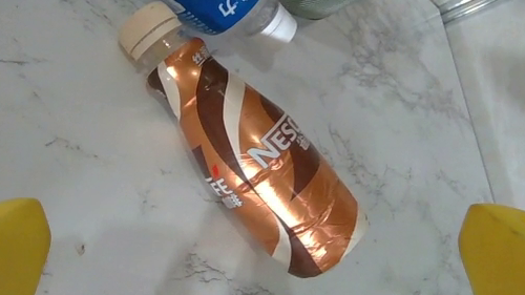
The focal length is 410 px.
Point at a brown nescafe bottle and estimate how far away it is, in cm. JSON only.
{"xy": [268, 174], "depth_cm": 20.1}
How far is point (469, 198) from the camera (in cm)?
53.6
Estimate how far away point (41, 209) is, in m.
0.095
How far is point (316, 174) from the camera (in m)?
0.207
